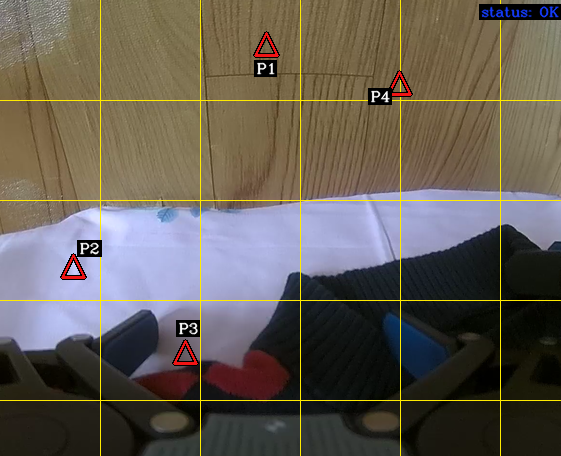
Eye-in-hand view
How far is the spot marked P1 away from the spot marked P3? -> approx. 14.3 centimetres
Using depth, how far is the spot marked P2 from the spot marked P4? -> approx. 20.1 centimetres
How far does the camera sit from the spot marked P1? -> approx. 15.3 centimetres
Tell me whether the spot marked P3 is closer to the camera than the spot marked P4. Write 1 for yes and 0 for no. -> 1
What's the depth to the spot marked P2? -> approx. 16.6 centimetres
